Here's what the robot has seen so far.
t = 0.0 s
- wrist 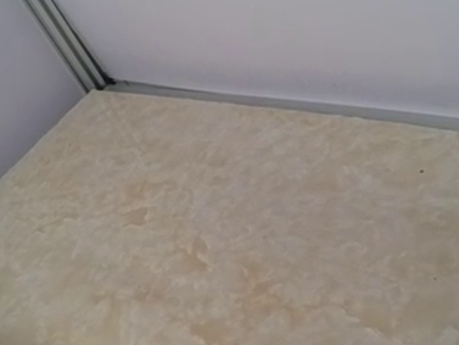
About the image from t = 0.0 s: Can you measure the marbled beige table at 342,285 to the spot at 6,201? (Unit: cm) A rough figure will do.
54 centimetres
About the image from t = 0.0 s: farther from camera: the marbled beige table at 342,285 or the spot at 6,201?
the spot at 6,201
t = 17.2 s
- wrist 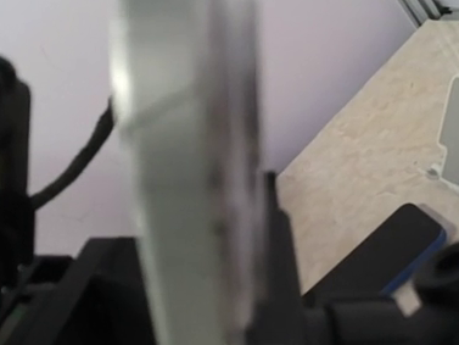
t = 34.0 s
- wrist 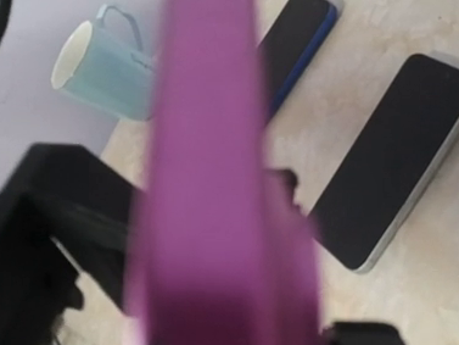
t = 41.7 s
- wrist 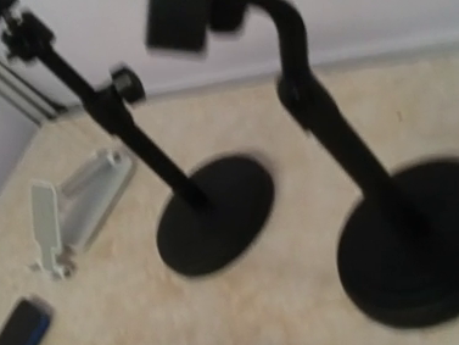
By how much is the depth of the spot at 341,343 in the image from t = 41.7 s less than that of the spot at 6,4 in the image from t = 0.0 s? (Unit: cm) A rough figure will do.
55 centimetres
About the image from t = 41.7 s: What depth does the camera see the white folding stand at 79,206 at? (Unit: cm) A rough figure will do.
67 centimetres
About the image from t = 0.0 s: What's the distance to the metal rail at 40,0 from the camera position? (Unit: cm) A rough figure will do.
93 centimetres
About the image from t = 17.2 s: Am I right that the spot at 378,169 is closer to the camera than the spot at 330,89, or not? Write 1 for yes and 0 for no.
1
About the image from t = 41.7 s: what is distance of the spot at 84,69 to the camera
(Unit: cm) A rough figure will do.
78 centimetres
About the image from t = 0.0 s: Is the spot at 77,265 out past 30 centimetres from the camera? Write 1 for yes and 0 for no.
1
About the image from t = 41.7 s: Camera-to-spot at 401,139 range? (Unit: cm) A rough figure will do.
43 centimetres
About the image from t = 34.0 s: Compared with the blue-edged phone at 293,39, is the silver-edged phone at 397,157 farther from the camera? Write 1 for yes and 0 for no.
0
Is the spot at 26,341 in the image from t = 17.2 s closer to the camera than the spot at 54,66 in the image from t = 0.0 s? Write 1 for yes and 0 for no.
1
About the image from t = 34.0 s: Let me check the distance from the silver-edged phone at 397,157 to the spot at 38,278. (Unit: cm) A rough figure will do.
28 centimetres
